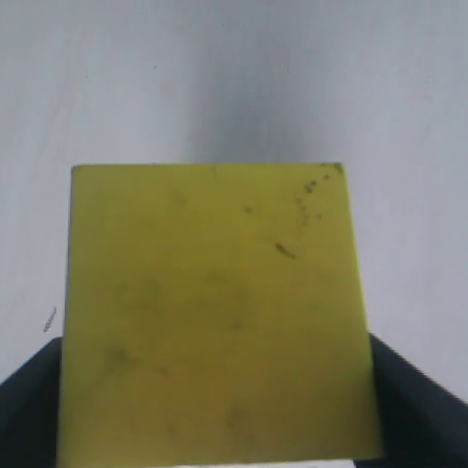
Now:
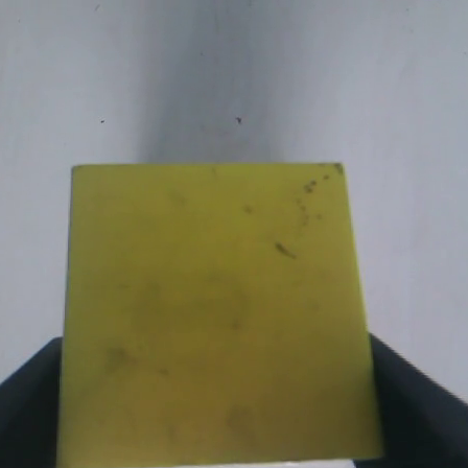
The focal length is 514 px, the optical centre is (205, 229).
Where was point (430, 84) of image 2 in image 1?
[445, 149]
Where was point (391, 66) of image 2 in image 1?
[410, 132]
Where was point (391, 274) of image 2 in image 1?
[405, 318]
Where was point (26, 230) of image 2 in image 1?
hidden
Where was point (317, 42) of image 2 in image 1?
[345, 108]
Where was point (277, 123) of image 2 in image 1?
hidden
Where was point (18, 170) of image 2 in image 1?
hidden
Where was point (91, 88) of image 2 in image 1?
[146, 139]
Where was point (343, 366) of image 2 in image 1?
on the gripper
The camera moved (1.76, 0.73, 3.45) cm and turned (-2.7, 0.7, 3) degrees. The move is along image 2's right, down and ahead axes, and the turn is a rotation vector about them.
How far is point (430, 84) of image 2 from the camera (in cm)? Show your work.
Match in image 1: (445, 149)
Lens distortion: small
Corrected for the turn = (445, 149) rotated by (2.7, -0.7, -3) degrees = (434, 112)
Shift in y = 112 − 84 = 28 px
Pixels from centre = 112 − 229 = -117 px
Depth = (focal length × move down − pixels from centre × move ahead) ÷ shift = (514 × 0.73 − (-117) × 3.45) ÷ 28 = (375.22 − (-403.65)) ÷ 28 = 778.87 ÷ 28 = 27.8 cm
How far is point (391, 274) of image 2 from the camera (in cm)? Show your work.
Match in image 1: (405, 318)
Lens distortion: small
Corrected for the turn = (405, 318) rotated by (2.7, -0.7, -3) degrees = (400, 283)
Shift in x = 400 − 391 = 9 px, too small to triangulate
Depth ≈ 25.2 cm
